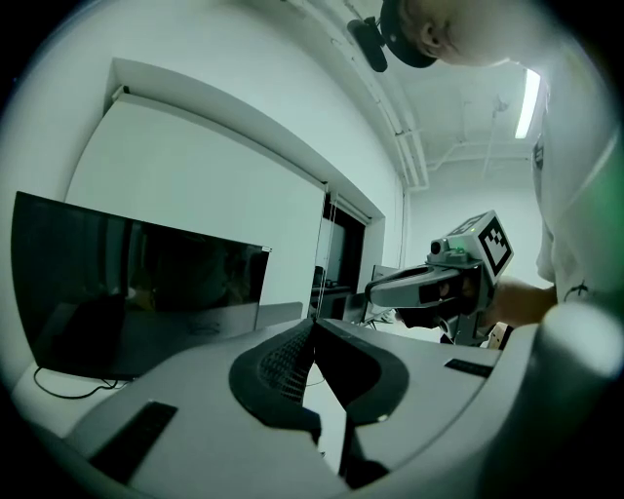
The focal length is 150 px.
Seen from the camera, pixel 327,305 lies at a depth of 1.3 metres.
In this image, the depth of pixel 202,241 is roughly 0.3 metres.
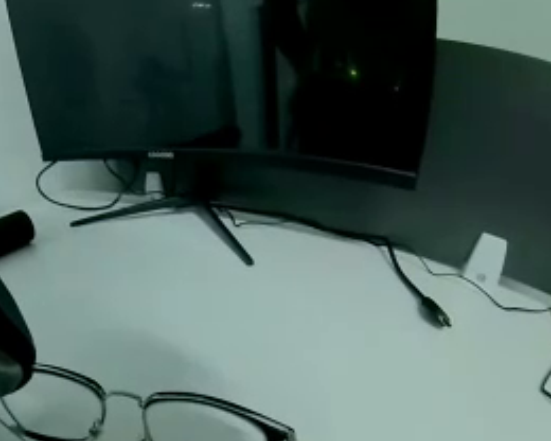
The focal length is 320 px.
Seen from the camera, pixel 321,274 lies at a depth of 0.4 metres.
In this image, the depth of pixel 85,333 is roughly 0.2 metres.
